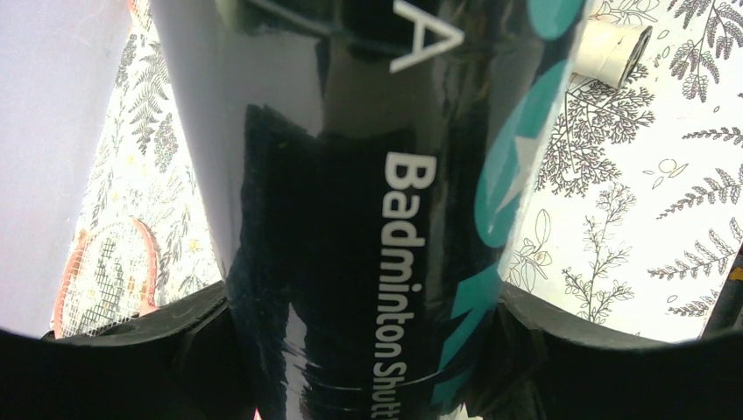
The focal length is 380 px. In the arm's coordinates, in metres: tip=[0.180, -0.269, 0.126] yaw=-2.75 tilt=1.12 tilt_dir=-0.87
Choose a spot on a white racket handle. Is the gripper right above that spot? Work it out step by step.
White racket handle: pixel (612, 44)
Going straight down, the gripper lands at: (462, 267)
Gap right in the picture ≈ 0.093 m
Gap up in the picture ≈ 0.112 m
Picture right, in the arm's axes = (cos(yaw), sin(yaw)) = (cos(-2.75), sin(-2.75)) = (-0.924, -0.382)
Picture up, in the arm's axes = (-sin(yaw), cos(yaw)) = (0.382, -0.924)
Move = gap right * picture right + gap up * picture up = 0.093 * (-0.924, -0.382) + 0.112 * (0.382, -0.924) = (-0.043, -0.139) m
New position = tip + move = (0.180, -0.269) + (-0.043, -0.139) = (0.137, -0.408) m
Length of the move = sqrt((-0.043)^2 + (-0.139)^2) = 0.145 m
Lined up (within 0.02 m)? 0.145 >= 0.02, so no
